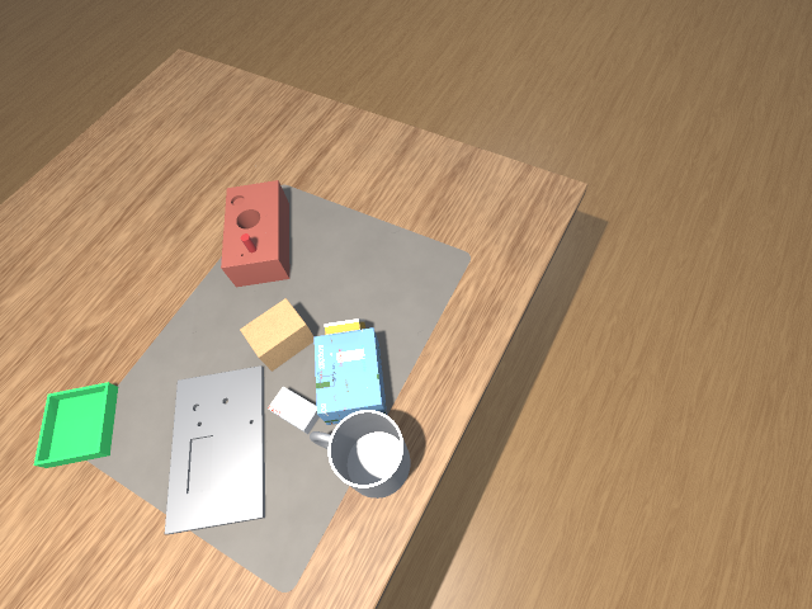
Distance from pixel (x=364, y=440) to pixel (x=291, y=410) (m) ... 0.105 metres
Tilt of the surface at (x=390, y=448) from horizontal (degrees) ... 0 degrees
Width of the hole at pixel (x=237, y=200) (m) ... 0.022 metres
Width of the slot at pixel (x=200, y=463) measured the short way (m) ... 0.031 metres
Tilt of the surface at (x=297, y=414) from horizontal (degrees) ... 0 degrees
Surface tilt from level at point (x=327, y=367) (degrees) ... 0 degrees
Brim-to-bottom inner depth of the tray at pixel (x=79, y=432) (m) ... 0.018 metres
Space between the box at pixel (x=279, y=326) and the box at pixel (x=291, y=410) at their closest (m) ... 0.040 metres
